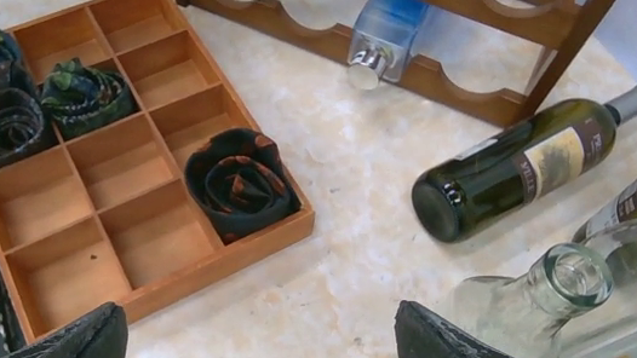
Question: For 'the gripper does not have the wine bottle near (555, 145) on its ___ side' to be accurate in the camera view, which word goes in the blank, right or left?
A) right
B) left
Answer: B

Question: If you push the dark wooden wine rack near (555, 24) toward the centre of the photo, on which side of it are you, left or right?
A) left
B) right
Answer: B

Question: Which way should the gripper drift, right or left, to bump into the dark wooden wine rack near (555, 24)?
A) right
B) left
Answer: A

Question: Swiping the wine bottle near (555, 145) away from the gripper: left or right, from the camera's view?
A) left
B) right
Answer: B

